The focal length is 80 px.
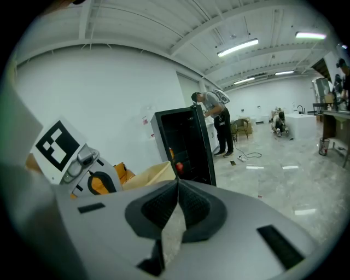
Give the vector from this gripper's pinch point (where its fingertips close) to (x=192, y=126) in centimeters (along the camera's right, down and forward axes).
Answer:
(16.6, -17.6, 67.4)

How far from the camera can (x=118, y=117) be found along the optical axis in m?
0.997

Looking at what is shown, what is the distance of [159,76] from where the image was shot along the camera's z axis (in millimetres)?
1559

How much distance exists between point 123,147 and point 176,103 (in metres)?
1.455

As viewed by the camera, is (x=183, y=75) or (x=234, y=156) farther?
(x=183, y=75)

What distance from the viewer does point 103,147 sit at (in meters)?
0.852

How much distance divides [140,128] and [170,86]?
1.266m

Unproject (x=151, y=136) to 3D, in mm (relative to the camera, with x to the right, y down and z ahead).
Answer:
(-361, -43, 1158)

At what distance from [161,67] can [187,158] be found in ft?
6.882

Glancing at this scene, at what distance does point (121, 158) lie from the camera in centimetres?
99.5

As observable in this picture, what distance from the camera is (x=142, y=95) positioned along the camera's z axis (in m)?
1.266

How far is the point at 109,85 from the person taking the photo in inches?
35.72

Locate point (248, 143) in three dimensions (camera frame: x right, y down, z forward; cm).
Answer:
(208.0, 11.9, 191.1)

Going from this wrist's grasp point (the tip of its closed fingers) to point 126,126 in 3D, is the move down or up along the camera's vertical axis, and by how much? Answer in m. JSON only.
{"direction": "up", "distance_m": 0.236}

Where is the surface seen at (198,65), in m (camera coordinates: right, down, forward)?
(0.861, -2.910, 2.542)

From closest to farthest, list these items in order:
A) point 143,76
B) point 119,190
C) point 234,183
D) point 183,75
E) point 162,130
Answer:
point 119,190 < point 162,130 < point 234,183 < point 143,76 < point 183,75

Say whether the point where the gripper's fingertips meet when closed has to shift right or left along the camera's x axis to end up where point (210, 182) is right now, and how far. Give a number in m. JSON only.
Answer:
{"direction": "right", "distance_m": 0.376}

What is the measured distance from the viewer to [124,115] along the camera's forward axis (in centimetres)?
105.9

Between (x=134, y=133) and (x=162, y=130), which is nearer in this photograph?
(x=162, y=130)

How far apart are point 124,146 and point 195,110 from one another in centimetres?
101.8

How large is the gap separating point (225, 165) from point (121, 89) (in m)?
2.214

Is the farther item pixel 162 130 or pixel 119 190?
pixel 162 130

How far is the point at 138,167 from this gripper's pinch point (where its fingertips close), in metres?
1.231

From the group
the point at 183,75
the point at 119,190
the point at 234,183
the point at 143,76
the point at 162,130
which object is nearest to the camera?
the point at 119,190

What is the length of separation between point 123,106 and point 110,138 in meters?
0.494

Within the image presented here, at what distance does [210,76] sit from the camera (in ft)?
10.870

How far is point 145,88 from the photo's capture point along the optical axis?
51.48 inches
